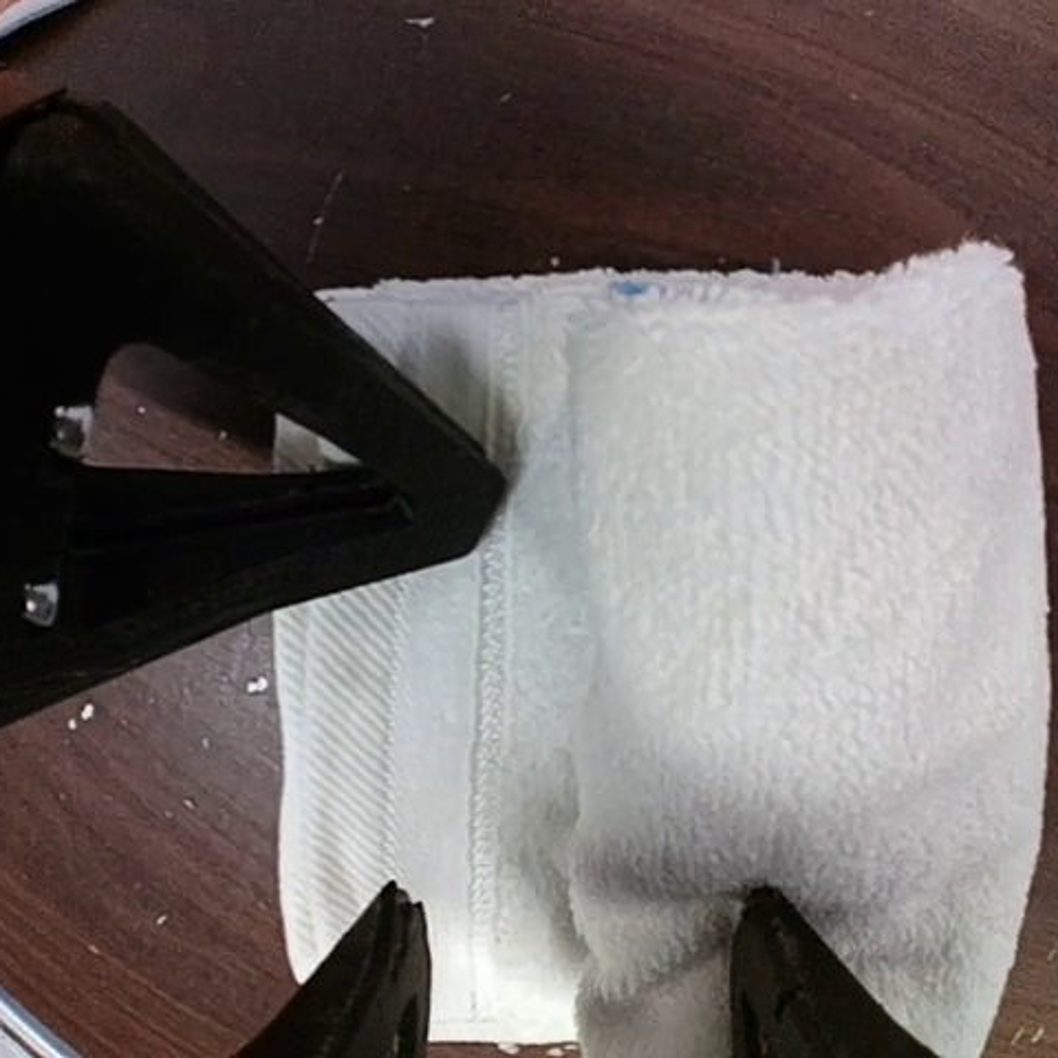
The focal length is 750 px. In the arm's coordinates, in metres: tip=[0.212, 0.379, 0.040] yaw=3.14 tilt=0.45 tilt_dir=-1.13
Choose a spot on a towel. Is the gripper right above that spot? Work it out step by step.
Towel: at (737, 649)
Going straight down, the gripper lands at: (576, 925)
Error right in the picture ≈ 0.021 m
Error up in the picture ≈ 0.040 m
Picture right, in the arm's axes = (cos(yaw), sin(yaw)) = (cos(3.14), sin(3.14)) = (-1.000, 0.002)
Picture up, in the arm's axes = (-sin(yaw), cos(yaw)) = (-0.002, -1.000)
Move = error right * picture right + error up * picture up = 0.021 * (-1.000, 0.002) + 0.040 * (-0.002, -1.000) = (-0.021, -0.040) m
New position = tip + move = (0.212, 0.379) + (-0.021, -0.040) = (0.191, 0.339) m
Length of the move = sqrt((-0.021)^2 + (-0.040)^2) = 0.045 m
Lined up (within 0.02 m)? 0.045 >= 0.02, so no
